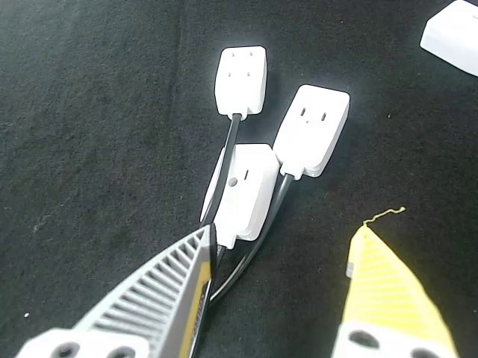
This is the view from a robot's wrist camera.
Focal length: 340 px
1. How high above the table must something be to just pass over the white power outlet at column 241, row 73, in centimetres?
2.1
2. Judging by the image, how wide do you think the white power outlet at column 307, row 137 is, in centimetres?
3.0
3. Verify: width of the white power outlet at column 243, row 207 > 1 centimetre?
yes
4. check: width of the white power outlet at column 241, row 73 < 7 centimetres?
yes
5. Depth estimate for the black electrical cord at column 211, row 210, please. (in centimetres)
15.4
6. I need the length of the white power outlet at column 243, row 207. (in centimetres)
5.6
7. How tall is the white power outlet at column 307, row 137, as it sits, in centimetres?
1.9
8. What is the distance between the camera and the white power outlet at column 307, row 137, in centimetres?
18.1
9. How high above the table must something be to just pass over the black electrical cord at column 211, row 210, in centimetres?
3.2
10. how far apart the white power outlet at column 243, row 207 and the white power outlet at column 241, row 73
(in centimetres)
8.8
